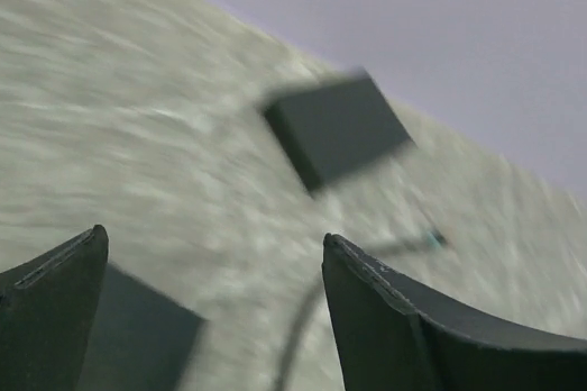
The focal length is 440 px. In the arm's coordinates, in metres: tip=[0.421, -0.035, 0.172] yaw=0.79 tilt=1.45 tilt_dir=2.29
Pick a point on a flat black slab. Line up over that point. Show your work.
Flat black slab: at (137, 367)
Where the gripper would land: (111, 327)
Offset right in the picture ≈ 0.018 m
Offset up in the picture ≈ -0.020 m
Picture right, in the arm's axes = (cos(yaw), sin(yaw)) = (cos(0.79), sin(0.79)) = (0.704, 0.710)
Picture up, in the arm's axes = (-sin(yaw), cos(yaw)) = (-0.710, 0.704)
Move = offset right * picture right + offset up * picture up = 0.018 * (0.704, 0.710) + (-0.020) * (-0.710, 0.704) = (0.027, -0.001) m
Goal = tip + move = (0.421, -0.035) + (0.027, -0.001) = (0.448, -0.036) m
Length of the move = sqrt(0.027^2 + (-0.001)^2) = 0.027 m
Lined up already (within 0.02 m)? 0.027 >= 0.02, so no
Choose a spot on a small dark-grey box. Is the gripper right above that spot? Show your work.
Small dark-grey box: at (336, 129)
Where the gripper would land: (111, 327)
Offset right in the picture ≈ 0.181 m
Offset up in the picture ≈ 0.206 m
Picture right, in the arm's axes = (cos(yaw), sin(yaw)) = (cos(0.79), sin(0.79)) = (0.704, 0.710)
Picture up, in the arm's axes = (-sin(yaw), cos(yaw)) = (-0.710, 0.704)
Move = offset right * picture right + offset up * picture up = 0.181 * (0.704, 0.710) + 0.206 * (-0.710, 0.704) = (-0.019, 0.274) m
Goal = tip + move = (0.421, -0.035) + (-0.019, 0.274) = (0.402, 0.239) m
Length of the move = sqrt((-0.019)^2 + 0.274^2) = 0.275 m
Lined up (within 0.02 m)? 0.275 >= 0.02, so no
